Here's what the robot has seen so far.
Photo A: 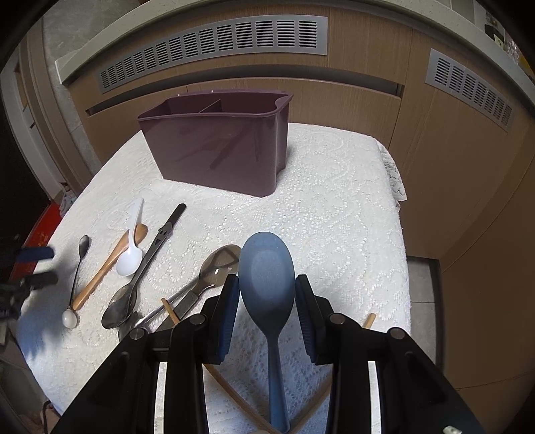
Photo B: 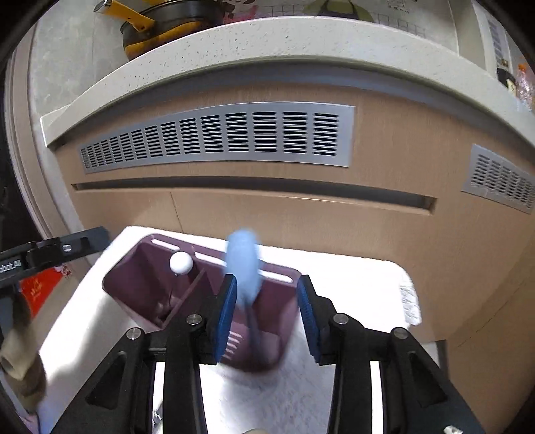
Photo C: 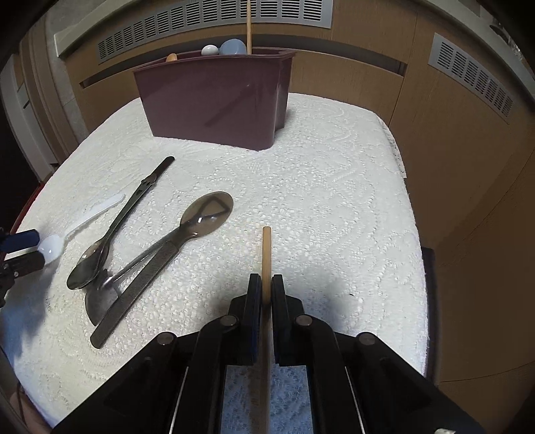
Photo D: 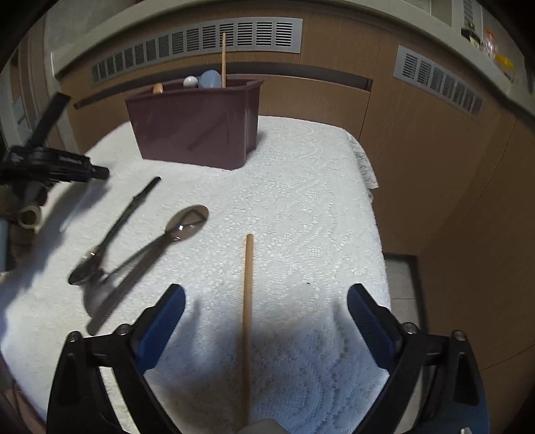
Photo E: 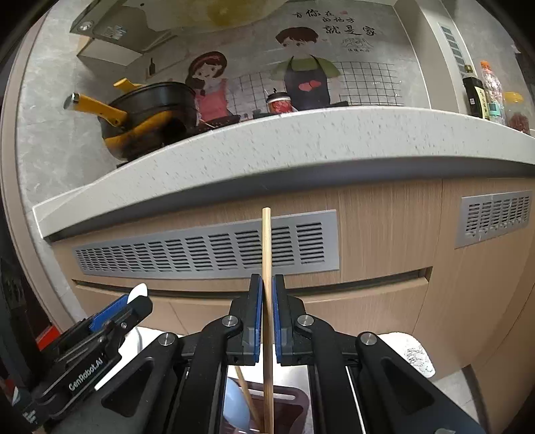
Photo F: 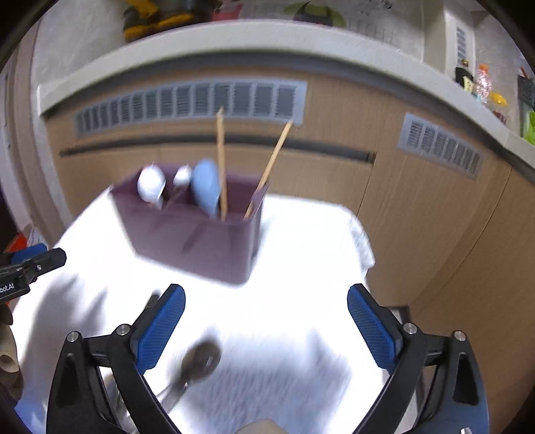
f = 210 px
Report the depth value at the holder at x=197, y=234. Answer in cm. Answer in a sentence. The scene depth at the holder at x=197, y=234 is 19.4 centimeters.
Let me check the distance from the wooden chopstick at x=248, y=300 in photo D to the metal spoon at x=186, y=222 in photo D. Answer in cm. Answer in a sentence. The wooden chopstick at x=248, y=300 in photo D and the metal spoon at x=186, y=222 in photo D are 9.9 centimeters apart.
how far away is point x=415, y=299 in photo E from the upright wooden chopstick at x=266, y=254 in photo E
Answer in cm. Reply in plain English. Straight-line distance, the upright wooden chopstick at x=266, y=254 in photo E to point x=415, y=299 in photo E: 28.3 centimeters.
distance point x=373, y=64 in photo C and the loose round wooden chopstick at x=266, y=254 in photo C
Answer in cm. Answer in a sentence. The loose round wooden chopstick at x=266, y=254 in photo C lies at a distance from point x=373, y=64 in photo C of about 39.1 centimeters.
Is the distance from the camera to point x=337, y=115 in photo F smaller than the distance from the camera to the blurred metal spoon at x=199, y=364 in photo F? No.
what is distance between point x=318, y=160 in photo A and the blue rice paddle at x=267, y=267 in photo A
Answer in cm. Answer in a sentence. The real-world distance between point x=318, y=160 in photo A and the blue rice paddle at x=267, y=267 in photo A is approximately 22.7 centimeters.
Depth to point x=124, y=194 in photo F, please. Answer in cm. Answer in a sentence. Point x=124, y=194 in photo F sits 22.2 centimeters from the camera.
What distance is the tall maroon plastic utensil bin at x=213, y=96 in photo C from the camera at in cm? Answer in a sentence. From the lens, the tall maroon plastic utensil bin at x=213, y=96 in photo C is about 17.1 centimeters away.
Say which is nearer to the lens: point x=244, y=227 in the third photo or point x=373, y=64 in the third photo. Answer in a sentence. Weighing point x=244, y=227 in the third photo against point x=373, y=64 in the third photo for camera distance, the nearer is point x=244, y=227 in the third photo.
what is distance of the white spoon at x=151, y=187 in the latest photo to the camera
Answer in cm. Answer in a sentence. From where the picture was taken, the white spoon at x=151, y=187 in the latest photo is about 23.5 centimeters away.
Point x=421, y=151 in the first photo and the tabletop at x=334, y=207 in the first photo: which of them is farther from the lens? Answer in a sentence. In terms of distance to the camera, between point x=421, y=151 in the first photo and the tabletop at x=334, y=207 in the first photo the larger belongs to point x=421, y=151 in the first photo.
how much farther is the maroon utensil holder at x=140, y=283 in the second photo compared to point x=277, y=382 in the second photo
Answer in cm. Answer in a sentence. The range offset of the maroon utensil holder at x=140, y=283 in the second photo beyond point x=277, y=382 in the second photo is 2.9 centimeters.
